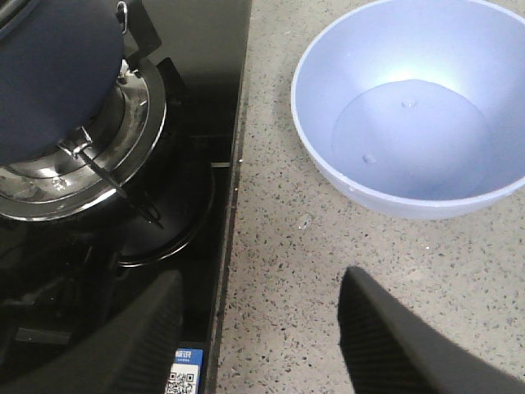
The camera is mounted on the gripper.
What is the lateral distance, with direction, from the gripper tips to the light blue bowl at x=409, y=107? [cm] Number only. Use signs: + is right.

10.7

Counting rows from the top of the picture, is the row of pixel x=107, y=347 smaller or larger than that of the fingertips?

larger

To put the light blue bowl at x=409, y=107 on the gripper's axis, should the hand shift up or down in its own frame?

up

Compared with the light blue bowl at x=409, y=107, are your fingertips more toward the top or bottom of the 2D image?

bottom

